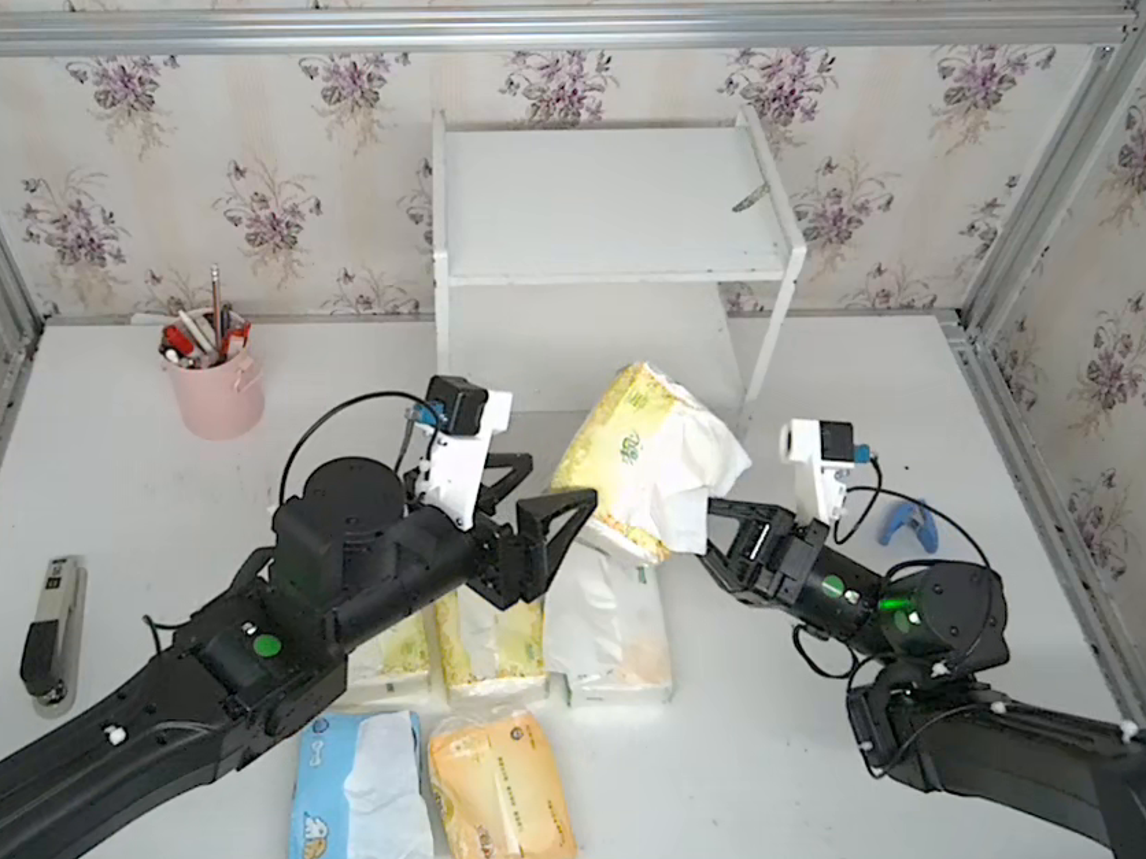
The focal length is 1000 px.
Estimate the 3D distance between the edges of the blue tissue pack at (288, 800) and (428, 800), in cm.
11.4
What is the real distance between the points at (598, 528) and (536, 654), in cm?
23.6
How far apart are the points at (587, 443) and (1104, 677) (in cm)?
62.3
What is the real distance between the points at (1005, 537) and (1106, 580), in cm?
12.0
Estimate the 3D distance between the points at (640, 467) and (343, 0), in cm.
57.0
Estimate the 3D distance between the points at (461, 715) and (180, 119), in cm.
67.3
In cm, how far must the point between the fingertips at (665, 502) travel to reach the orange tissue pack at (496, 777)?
29.1
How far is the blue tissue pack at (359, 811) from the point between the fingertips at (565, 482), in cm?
32.2
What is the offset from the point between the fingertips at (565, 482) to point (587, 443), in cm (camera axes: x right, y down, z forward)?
1.5, -2.8, -0.4
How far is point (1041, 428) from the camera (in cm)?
117.4
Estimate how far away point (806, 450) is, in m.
0.72
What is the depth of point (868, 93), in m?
1.05
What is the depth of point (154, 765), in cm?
49.3
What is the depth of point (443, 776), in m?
0.84
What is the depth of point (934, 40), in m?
1.02
